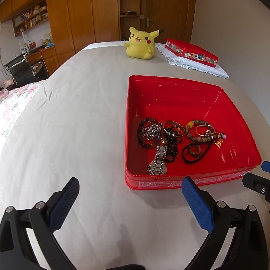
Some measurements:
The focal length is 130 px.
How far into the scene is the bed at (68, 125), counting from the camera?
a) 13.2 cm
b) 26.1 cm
b)
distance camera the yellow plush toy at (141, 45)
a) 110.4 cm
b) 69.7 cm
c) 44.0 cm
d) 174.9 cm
c)
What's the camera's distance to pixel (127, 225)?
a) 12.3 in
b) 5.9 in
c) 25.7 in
b)
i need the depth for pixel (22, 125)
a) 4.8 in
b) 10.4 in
b)
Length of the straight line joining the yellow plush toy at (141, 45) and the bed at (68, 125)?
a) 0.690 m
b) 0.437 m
b)
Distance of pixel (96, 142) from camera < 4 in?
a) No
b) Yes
a)
